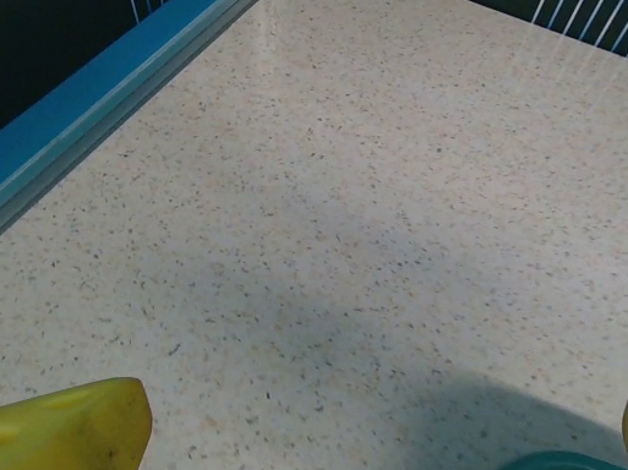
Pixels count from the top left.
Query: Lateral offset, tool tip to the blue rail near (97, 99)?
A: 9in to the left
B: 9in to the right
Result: A
